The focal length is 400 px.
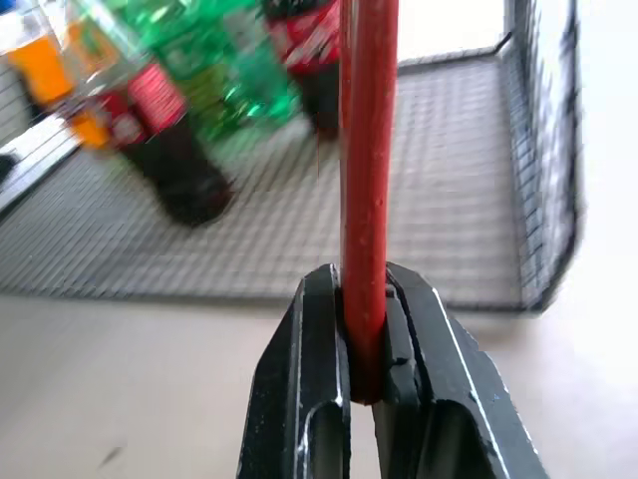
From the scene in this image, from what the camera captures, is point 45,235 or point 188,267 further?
point 45,235

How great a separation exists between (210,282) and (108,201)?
181mm

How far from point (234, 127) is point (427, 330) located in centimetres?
34.8

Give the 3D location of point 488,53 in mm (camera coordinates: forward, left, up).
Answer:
(317, -143, 151)

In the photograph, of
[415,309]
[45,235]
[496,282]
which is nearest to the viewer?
[415,309]

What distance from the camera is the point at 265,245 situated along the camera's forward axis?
252 mm

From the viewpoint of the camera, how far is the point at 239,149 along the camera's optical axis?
356mm

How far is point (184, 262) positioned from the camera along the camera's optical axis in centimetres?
26.4

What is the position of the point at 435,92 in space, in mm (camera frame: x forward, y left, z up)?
(304, -95, 114)

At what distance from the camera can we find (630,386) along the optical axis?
0.433 feet

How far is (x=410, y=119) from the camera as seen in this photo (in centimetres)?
29.5

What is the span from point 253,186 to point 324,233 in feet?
0.30

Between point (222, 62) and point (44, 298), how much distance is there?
23.2 centimetres

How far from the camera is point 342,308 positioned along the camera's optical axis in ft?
0.24

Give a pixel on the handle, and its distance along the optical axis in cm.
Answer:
[366, 180], 6.2 cm

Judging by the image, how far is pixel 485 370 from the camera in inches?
2.45

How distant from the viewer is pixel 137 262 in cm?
27.8
